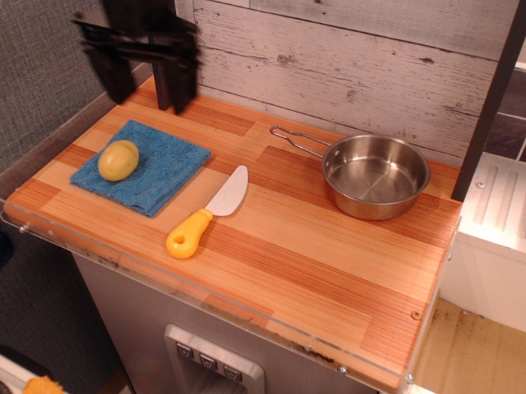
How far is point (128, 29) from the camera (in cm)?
34.4
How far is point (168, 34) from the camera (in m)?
0.338
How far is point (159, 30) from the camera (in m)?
0.341
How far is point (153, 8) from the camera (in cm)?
34.9
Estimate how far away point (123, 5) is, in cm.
33.2
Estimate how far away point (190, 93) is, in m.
0.387
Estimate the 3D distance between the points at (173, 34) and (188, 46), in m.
0.013
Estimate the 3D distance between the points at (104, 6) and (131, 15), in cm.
2.1
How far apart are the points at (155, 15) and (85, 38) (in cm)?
6.4
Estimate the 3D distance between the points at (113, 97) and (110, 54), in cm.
3.5
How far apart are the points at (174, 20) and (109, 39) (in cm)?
6.0
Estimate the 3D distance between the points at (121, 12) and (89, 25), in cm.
3.8
